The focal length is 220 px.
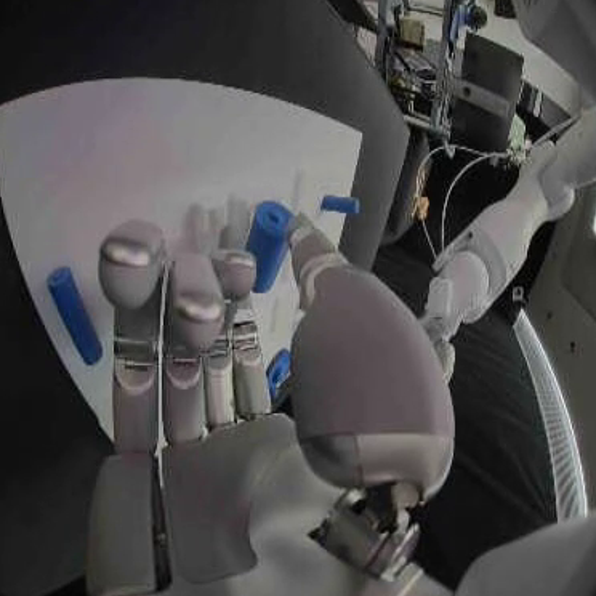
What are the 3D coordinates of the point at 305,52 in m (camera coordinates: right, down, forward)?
(0.013, -0.175, 0.144)

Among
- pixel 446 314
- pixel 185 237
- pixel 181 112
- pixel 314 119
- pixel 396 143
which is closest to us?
pixel 181 112

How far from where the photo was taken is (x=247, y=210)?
0.168 m

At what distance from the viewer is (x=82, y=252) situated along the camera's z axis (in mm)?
76

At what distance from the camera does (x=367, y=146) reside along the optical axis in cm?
32.4

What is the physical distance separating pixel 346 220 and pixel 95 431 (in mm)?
415

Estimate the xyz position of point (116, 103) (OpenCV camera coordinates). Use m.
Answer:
(-0.086, -0.078, 0.063)

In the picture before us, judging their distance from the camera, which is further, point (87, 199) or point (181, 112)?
point (181, 112)

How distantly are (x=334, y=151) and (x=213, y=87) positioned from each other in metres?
0.172

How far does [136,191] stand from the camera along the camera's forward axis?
3.62 inches

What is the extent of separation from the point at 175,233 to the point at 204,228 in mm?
23

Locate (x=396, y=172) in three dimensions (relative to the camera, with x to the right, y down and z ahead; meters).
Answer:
(0.294, -0.288, 0.556)

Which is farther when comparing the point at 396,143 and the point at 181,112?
the point at 396,143

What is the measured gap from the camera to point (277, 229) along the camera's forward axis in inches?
5.76

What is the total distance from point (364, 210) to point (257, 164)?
1.095 ft

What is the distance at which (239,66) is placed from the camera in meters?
0.108

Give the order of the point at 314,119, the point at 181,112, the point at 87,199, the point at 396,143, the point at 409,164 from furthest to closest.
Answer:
the point at 409,164 → the point at 396,143 → the point at 314,119 → the point at 181,112 → the point at 87,199

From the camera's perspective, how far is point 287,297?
0.287 metres

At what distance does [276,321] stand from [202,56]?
0.248 metres

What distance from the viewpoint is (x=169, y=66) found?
0.248ft

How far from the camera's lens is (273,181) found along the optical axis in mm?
178

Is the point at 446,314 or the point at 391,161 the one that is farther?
the point at 391,161

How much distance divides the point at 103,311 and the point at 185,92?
11.9 centimetres
